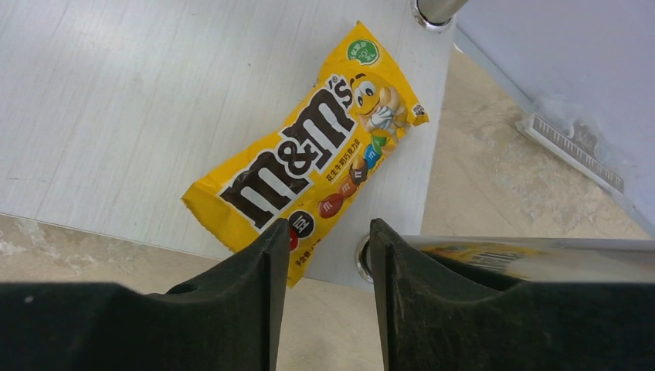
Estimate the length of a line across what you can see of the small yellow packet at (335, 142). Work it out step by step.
True size: about 12.0 cm
Edge pixels: (229, 247), (403, 77)
Size in pixels = sqrt((403 - 229)^2 + (247 - 77)^2) = 243 px
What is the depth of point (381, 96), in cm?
16.7
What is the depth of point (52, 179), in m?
0.140
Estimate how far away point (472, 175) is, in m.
0.288
